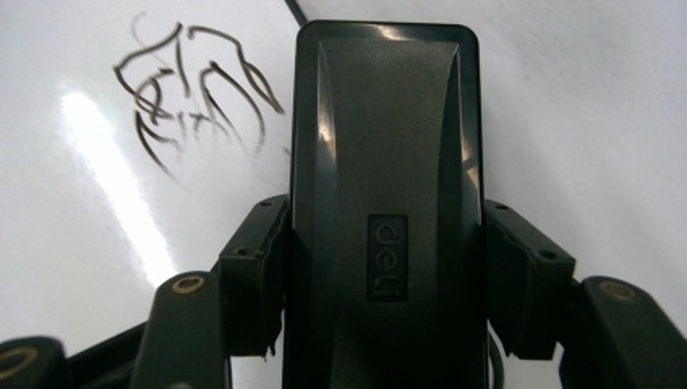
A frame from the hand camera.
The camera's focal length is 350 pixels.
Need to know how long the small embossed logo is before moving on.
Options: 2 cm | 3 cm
2 cm
